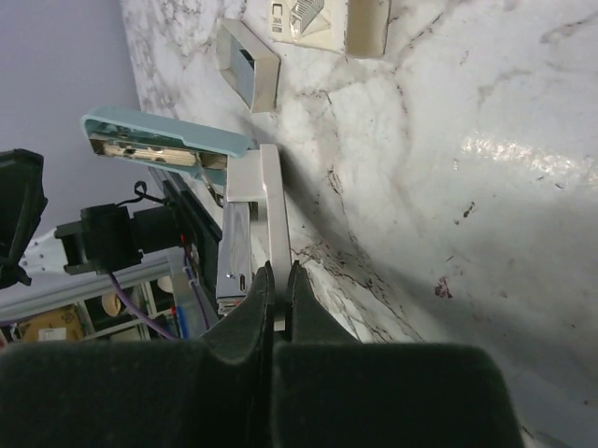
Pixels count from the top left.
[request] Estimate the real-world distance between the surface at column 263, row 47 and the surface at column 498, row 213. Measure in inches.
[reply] The estimated distance from the surface at column 498, row 213 to the surface at column 263, row 47 is 5.7 in.
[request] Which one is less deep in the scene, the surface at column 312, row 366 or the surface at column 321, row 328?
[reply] Looking at the surface at column 312, row 366 and the surface at column 321, row 328, the camera sits closer to the surface at column 312, row 366.
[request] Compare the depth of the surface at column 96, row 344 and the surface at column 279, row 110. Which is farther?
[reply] Checking the surface at column 96, row 344 against the surface at column 279, row 110, the farther from the camera turns out to be the surface at column 279, row 110.
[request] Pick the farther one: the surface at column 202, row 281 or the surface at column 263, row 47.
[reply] Looking at the surface at column 202, row 281 and the surface at column 263, row 47, the one further back is the surface at column 202, row 281.
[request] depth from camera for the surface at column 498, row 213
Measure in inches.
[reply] The surface at column 498, row 213 lies at roughly 3.9 in from the camera.
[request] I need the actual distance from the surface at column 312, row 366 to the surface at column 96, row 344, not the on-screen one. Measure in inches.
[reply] The distance separating the surface at column 312, row 366 and the surface at column 96, row 344 is roughly 0.8 in.
